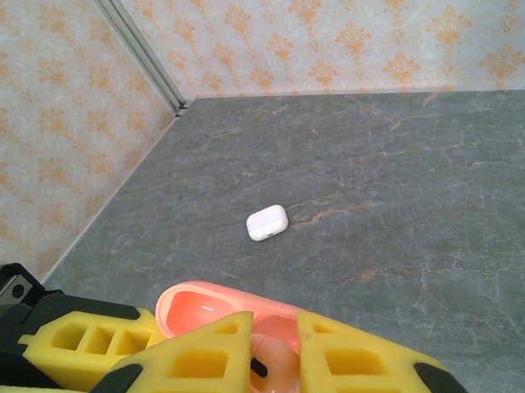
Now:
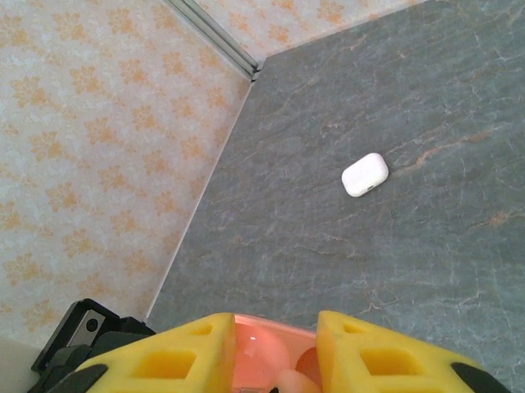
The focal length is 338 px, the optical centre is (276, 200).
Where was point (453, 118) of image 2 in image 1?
[344, 189]
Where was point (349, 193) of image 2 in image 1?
[251, 237]
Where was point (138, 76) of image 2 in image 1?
[57, 78]
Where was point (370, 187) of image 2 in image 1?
[270, 234]
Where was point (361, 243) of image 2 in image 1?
[254, 283]
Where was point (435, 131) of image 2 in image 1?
[329, 197]
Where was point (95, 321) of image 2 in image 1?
moved
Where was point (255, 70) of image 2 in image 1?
[181, 107]
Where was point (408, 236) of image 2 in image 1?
[295, 282]
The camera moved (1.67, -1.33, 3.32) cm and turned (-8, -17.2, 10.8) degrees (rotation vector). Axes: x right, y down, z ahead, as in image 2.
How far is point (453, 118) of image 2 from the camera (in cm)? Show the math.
Same point in image 1: (344, 189)
Lens distortion: small
With the camera's turn undone = (344, 189) rotated by (8, 17.2, -10.8) degrees = (453, 112)
Shift in y = 112 − 118 = -6 px, too small to triangulate
Estimated depth ≈ 39.5 cm
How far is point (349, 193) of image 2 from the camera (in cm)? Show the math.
Same point in image 1: (251, 237)
Lens distortion: small
With the camera's turn undone = (251, 237) rotated by (8, 17.2, -10.8) degrees = (356, 184)
Shift in y = 184 − 193 = -9 px, too small to triangulate
Estimated depth ≈ 43.5 cm
